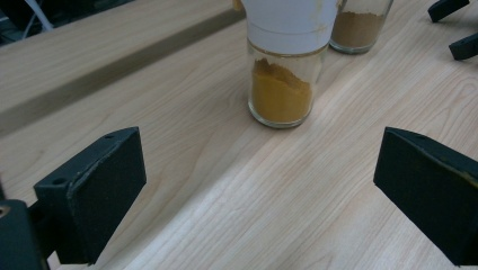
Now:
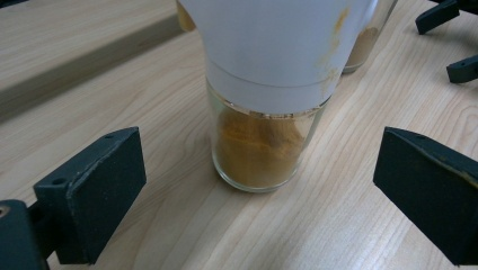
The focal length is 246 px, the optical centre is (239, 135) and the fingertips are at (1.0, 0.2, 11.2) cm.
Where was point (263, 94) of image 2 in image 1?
[279, 40]
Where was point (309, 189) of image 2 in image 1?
[319, 130]
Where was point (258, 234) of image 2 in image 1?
[279, 155]
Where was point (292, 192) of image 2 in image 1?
[306, 131]
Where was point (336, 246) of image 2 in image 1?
[336, 165]
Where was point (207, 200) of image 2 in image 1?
[244, 133]
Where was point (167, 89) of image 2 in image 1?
[215, 65]
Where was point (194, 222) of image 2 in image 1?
[234, 146]
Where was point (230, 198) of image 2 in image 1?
[261, 132]
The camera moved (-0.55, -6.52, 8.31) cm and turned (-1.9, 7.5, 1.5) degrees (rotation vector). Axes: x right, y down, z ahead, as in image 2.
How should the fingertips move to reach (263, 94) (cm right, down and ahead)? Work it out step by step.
In image 1: (279, 40)
Lens distortion: small
Corrected for the turn = (279, 40) rotated by (1.9, -7.5, -1.5) degrees = (244, 31)
Disparity in y = 31 - 94 = -63 px
Pixels from centre = 31 - 135 = -104 px
Depth = (focal length * move down - pixels from centre * move ahead) / disparity = (246 * (-6.52) - (-104) * 8.31) / (-63) = (-1603.92 - (-864.24)) / (-63) = -739.68 / (-63) = 11.7 cm
Right of the camera = (x - centre x) * depth / focal length = (263 - 239) * 11.7 / 246 = 1.1 cm
Down from the camera = (y - centre y) * depth / focal length = (94 - 135) * 11.7 / 246 = -1.9 cm
Offset = (right, down, depth) - fingertips = (1.1, -1.9, 11.7) - (1.0, 0.2, 11.2) = (0.1, -2.1, 0.5) cm
Between the fingers? no
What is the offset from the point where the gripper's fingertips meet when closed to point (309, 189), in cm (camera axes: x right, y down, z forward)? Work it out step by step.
In image 1: (319, 130)
Lens distortion: small
Corrected for the turn = (319, 130) rotated by (1.9, -7.5, -1.5) degrees = (284, 121)
Disparity in y = 121 - 189 = -68 px
Pixels from centre = 121 - 135 = -14 px
Depth = (focal length * move down - pixels from centre * move ahead) / disparity = (246 * (-6.52) - (-14) * 8.31) / (-68) = (-1603.92 - (-116.34)) / (-68) = -1487.58 / (-68) = 21.9 cm
Right of the camera: about 6.3 cm
Down from the camera: about 4.9 cm
Offset = (right, down, depth) - fingertips = (6.3, 4.9, 21.9) - (1.0, 0.2, 11.2) = (5.3, 4.7, 10.7) cm
Between the fingers? no
